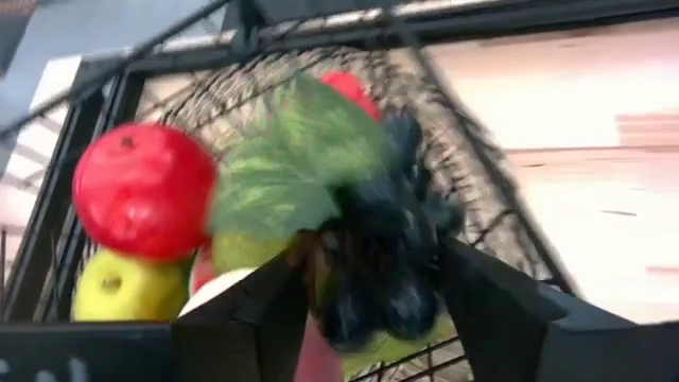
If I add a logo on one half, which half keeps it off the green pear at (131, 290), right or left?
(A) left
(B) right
B
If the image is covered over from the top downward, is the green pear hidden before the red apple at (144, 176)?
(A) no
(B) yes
A
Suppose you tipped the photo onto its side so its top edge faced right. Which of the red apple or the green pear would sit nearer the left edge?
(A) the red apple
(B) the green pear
B
